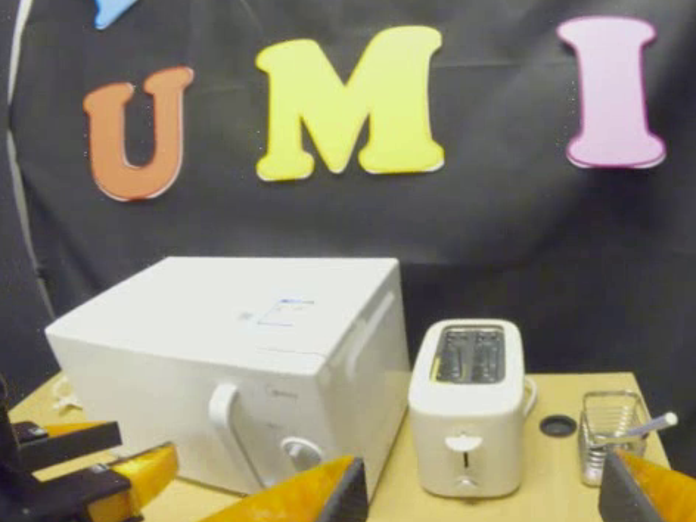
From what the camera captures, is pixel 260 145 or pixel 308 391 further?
pixel 260 145

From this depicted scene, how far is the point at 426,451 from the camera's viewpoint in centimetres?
48.8

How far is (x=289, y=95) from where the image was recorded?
0.847m

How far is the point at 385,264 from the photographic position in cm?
67.0

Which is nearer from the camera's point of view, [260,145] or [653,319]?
[653,319]

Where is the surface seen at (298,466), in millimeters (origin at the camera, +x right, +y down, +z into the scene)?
(-62, 236, 445)

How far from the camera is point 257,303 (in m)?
0.576

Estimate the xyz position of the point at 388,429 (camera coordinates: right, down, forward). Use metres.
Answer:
(0.046, 0.255, 0.596)

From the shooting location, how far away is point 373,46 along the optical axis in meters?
0.786

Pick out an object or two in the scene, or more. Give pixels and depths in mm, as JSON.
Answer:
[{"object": "toaster", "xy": [468, 403], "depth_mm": 463}, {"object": "microwave", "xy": [241, 360], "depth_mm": 438}]

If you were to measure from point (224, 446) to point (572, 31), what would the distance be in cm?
84.8

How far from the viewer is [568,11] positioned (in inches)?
25.35

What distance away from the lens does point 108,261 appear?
1.060 metres

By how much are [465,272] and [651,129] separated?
439 mm

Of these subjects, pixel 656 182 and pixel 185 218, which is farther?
pixel 185 218

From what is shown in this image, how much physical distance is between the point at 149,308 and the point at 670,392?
3.118ft

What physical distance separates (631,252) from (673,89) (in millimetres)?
341

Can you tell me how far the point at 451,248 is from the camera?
32.35 inches
